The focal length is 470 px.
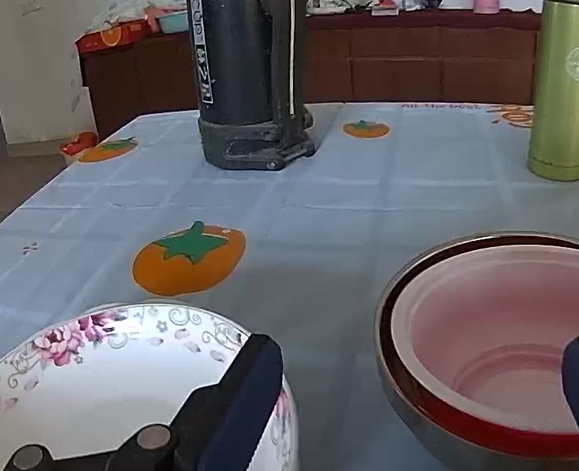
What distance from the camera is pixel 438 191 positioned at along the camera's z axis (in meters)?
0.382

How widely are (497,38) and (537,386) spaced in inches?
79.07

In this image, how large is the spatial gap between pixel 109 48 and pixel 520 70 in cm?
213.0

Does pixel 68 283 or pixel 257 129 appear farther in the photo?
pixel 257 129

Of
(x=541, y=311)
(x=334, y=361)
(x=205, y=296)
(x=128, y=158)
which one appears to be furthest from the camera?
(x=128, y=158)

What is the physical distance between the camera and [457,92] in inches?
77.27

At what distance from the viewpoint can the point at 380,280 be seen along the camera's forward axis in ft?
0.961

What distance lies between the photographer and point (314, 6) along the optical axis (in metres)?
2.143

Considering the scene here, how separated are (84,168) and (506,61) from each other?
1868 millimetres

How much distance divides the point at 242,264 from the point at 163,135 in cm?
34.9

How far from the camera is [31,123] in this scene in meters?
3.347

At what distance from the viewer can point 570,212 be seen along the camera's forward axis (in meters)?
0.324

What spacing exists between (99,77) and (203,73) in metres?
2.388

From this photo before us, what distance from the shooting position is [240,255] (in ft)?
1.113

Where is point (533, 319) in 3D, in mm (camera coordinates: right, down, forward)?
(109, 40, 192)

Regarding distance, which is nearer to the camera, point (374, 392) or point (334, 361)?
point (374, 392)

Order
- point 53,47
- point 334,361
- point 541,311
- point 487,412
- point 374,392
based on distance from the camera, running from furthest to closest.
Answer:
point 53,47
point 334,361
point 374,392
point 541,311
point 487,412

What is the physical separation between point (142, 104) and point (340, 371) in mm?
2531

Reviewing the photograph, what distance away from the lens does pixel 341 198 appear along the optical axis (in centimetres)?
39.4

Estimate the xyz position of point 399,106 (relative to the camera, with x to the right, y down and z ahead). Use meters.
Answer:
(0.140, -0.169, 0.591)

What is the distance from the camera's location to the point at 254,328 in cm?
27.2

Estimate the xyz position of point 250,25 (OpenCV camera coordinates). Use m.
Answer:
(-0.044, -0.188, 0.404)

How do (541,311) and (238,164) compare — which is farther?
(238,164)
